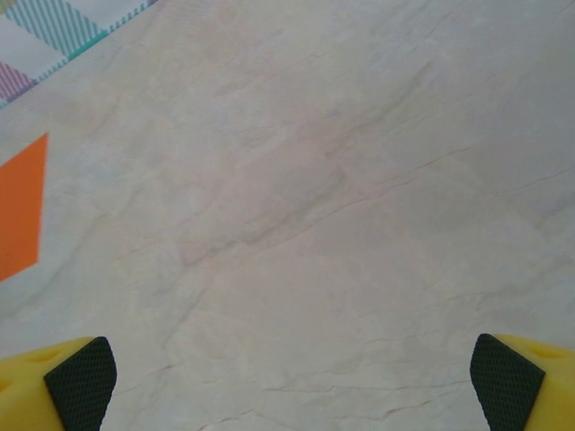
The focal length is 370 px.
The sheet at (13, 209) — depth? 493 millimeters
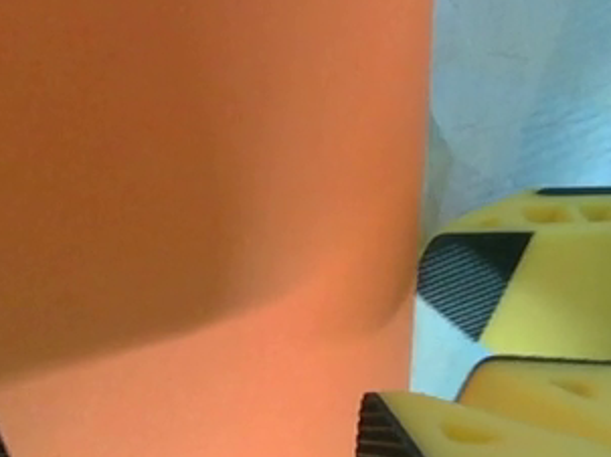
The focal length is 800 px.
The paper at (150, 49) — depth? 83 millimeters
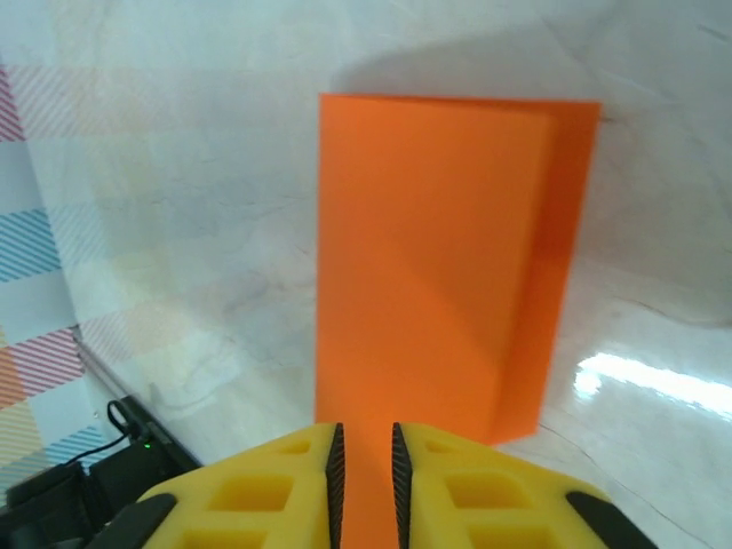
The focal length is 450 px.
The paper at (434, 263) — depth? 126 millimeters
